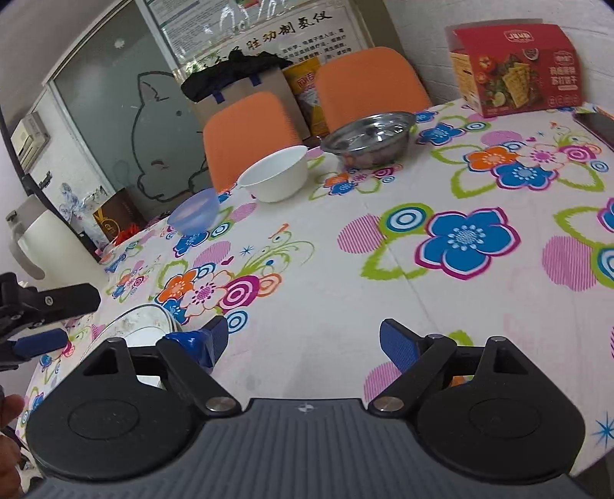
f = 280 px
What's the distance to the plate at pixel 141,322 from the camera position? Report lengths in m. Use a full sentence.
From the viewpoint of this photo, the plate at pixel 141,322 is 0.270 m away.
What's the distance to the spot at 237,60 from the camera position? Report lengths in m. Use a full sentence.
From the viewpoint of this photo, the spot at 237,60 is 1.082 m away.
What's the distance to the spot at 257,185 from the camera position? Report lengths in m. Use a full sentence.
From the viewpoint of this photo, the spot at 257,185 is 0.381 m away.
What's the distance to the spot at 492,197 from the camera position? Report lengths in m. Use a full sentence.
From the viewpoint of this photo, the spot at 492,197 is 0.236 m away.
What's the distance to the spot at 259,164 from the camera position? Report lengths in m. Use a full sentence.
From the viewpoint of this photo, the spot at 259,164 is 0.460 m away.
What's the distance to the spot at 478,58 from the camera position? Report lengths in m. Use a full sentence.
From the viewpoint of this photo, the spot at 478,58 is 0.309 m away.
